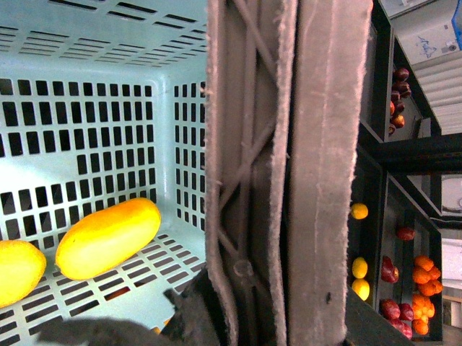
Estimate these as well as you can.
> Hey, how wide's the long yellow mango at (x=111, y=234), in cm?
Around 5.7 cm
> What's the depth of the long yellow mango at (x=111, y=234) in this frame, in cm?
Around 28.2 cm
